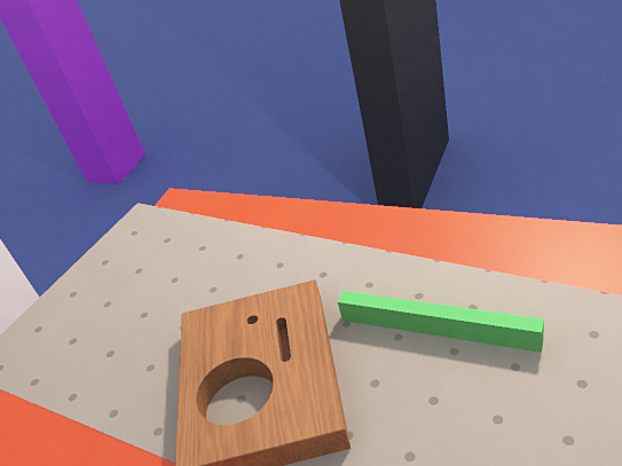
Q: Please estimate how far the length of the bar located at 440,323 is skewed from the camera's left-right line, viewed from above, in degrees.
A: 22 deg
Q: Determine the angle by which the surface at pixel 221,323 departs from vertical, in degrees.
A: 90 deg
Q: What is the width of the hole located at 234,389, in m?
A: 0.049m
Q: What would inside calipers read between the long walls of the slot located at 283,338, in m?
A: 0.007m
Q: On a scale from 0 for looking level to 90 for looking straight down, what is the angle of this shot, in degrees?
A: 39 deg
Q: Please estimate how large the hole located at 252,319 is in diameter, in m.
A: 0.008m
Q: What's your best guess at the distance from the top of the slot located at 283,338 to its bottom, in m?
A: 0.011m
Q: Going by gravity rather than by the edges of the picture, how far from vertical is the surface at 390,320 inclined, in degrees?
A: 0 deg
